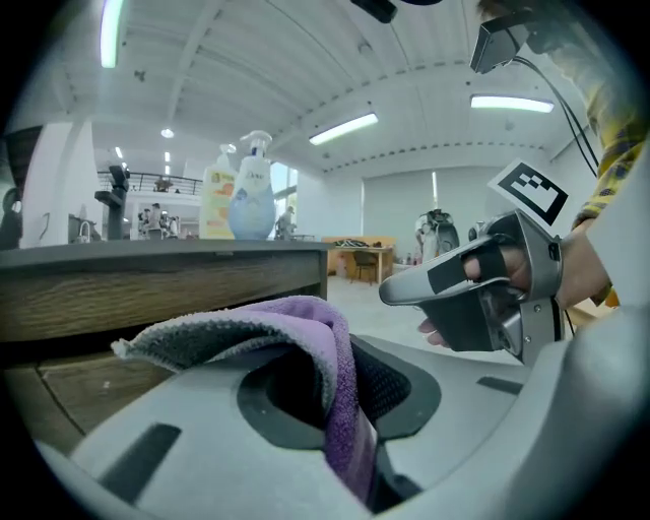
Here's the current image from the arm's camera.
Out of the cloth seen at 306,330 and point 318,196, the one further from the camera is point 318,196.
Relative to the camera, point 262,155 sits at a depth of 21.0 cm.
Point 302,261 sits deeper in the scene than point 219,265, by 9.8 cm.
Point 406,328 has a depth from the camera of 133.9 cm.
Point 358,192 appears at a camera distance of 378.2 cm.
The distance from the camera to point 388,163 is 322.8 cm.
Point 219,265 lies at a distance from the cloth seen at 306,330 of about 12.3 cm.
